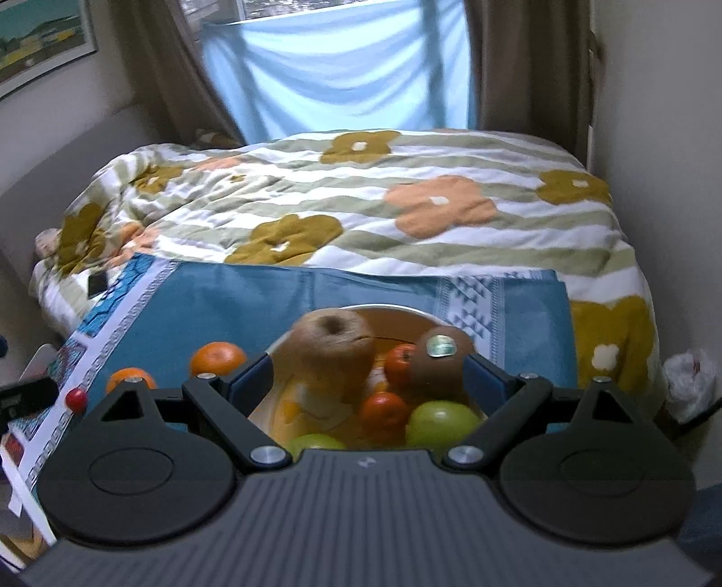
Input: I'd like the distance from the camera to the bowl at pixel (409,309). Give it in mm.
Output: 307
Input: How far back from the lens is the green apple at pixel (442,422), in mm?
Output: 205
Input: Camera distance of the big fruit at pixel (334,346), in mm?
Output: 251
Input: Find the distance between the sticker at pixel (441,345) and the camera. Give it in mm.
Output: 240
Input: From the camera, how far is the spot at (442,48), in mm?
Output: 1233
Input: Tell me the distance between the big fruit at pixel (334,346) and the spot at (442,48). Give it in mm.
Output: 1510
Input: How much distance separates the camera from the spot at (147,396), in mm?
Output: 73
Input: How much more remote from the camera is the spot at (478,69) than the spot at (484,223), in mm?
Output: 404
